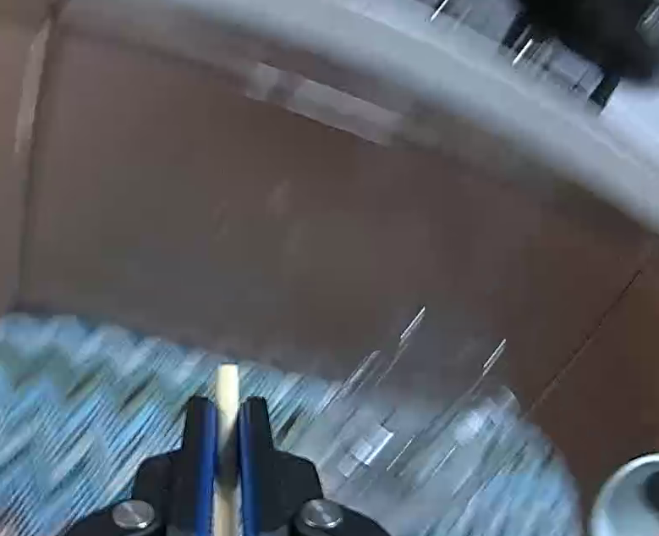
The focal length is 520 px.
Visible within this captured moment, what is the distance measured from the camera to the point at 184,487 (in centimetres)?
8.4

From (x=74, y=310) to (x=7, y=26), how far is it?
0.846ft

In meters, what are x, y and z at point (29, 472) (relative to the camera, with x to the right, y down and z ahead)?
(-0.203, 0.145, 0.297)

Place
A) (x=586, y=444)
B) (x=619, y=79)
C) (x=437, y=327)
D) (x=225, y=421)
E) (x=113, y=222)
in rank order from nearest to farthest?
(x=225, y=421), (x=113, y=222), (x=437, y=327), (x=619, y=79), (x=586, y=444)

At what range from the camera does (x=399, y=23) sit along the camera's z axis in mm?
310

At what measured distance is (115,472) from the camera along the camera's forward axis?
336 mm

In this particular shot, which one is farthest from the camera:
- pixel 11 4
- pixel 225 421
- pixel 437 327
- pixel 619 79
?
pixel 619 79

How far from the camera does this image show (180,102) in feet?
1.085

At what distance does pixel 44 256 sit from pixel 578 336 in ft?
1.754

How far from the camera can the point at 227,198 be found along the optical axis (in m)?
0.379

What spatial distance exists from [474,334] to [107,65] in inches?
15.68

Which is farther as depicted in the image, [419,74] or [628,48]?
[628,48]

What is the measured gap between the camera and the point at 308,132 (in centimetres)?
35.6

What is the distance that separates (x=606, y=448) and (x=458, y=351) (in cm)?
39.7

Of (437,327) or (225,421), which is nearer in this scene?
(225,421)

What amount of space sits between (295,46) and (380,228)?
15.7cm

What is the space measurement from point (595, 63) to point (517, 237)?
333 millimetres

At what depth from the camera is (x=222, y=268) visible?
0.417 meters

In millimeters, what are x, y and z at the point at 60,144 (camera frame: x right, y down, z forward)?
(-193, -93, 335)

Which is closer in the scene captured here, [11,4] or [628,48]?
[11,4]

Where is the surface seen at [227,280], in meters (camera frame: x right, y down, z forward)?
(-0.084, 0.011, 0.425)

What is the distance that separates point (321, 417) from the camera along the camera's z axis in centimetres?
47.4

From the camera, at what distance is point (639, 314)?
511mm
